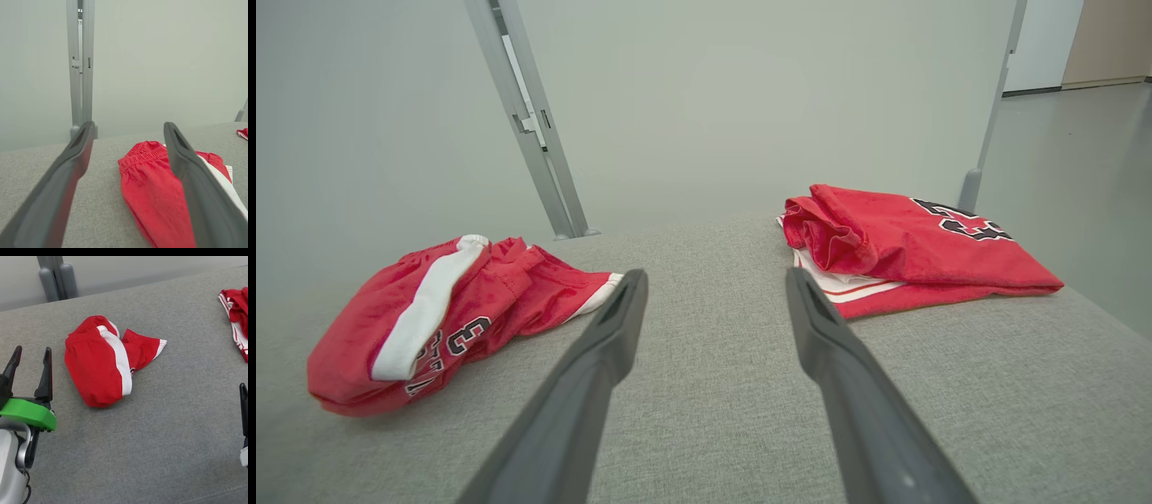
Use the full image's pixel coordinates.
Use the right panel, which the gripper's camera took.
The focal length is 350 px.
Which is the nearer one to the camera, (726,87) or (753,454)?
(753,454)

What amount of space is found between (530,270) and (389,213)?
0.69 m

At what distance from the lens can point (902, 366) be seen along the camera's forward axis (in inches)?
9.11

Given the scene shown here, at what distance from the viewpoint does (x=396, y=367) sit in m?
0.20

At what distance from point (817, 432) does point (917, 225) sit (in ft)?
0.73

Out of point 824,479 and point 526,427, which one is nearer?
point 526,427

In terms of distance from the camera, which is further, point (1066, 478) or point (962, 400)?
point (962, 400)

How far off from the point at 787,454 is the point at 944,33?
0.87 metres

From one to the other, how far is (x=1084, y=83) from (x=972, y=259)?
3.29 metres

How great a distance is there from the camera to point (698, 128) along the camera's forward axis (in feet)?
2.36

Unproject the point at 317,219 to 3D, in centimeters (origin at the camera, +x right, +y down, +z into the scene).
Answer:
(-83.6, -6.6, 71.1)

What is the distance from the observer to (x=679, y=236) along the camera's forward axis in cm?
43.3

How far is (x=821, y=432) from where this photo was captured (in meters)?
0.20

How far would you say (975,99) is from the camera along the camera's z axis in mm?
757

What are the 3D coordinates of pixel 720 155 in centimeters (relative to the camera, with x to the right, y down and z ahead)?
(3.9, -20.6, 75.4)

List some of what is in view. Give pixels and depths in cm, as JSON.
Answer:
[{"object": "printed number", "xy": [467, 335], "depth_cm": 24.7}]

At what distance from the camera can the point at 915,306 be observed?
273mm

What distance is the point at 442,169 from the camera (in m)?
0.70
